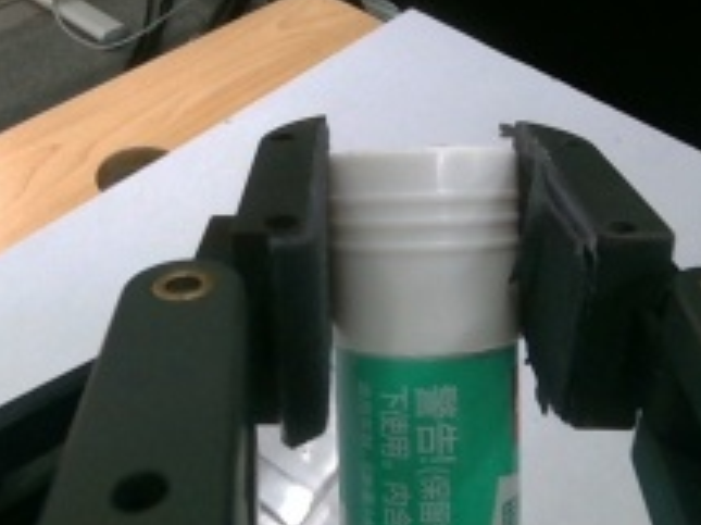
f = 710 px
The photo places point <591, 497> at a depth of 28.3 cm.
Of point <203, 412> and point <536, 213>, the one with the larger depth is point <536, 213>.
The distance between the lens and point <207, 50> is 49.9 cm.
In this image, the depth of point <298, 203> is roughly 8.8 cm.
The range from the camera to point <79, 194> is 39.5 cm.
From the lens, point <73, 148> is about 41.9 cm away.
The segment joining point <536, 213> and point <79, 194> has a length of 34.5 cm.
